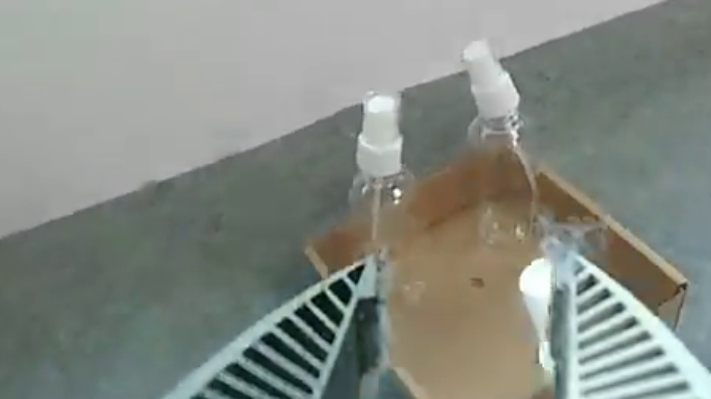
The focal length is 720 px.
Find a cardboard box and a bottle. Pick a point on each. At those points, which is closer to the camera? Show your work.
Cardboard box: pixel (462, 347), depth ≈ 41.0 cm
Bottle: pixel (505, 170), depth ≈ 48.0 cm
Compare the depths: 41.0 < 48.0
Closer to the camera: cardboard box
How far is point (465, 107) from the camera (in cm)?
56.3
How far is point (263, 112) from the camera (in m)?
0.552
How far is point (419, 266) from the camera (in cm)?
45.6
